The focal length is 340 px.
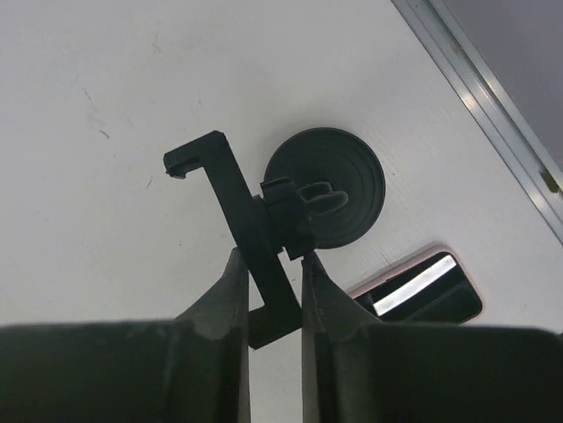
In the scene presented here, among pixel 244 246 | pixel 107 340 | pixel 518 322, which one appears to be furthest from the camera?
pixel 518 322

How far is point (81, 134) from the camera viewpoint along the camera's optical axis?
1.136 ft

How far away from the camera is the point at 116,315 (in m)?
0.37

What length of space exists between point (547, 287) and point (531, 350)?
1.148 feet

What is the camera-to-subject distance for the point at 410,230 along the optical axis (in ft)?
1.03

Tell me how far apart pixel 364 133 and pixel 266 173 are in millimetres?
96

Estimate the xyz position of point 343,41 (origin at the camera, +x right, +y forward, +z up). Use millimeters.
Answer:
(54, 301, 154)

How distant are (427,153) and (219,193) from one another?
0.809 feet

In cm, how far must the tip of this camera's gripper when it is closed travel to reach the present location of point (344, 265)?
19.0

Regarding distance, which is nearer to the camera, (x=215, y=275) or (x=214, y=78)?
(x=214, y=78)

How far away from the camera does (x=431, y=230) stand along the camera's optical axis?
0.31 meters

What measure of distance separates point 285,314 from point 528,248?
0.28 meters

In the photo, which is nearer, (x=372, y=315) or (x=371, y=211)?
(x=372, y=315)

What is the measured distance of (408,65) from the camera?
29.6 centimetres

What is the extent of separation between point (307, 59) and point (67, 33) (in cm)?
23.9

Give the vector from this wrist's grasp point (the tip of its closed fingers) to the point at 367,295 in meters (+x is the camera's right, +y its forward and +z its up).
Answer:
(0.081, 0.172, -0.057)

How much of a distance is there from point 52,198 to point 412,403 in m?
0.41

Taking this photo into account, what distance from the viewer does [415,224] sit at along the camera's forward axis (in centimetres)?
31.3

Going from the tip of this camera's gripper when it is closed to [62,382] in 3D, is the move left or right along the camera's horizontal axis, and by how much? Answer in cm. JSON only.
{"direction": "left", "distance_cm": 1.9}

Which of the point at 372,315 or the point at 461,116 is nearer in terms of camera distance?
the point at 372,315

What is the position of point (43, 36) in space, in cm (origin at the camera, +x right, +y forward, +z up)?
(-23.8, 33.8, 17.8)

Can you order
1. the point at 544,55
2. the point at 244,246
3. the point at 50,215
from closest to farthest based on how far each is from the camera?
the point at 244,246
the point at 544,55
the point at 50,215

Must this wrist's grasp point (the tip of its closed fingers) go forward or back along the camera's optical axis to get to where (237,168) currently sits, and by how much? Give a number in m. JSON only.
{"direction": "back", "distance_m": 0.034}

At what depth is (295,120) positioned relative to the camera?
31.6cm

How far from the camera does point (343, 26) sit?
0.30m

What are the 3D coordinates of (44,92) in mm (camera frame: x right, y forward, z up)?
(-242, 345, 126)

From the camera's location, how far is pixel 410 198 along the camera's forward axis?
311mm
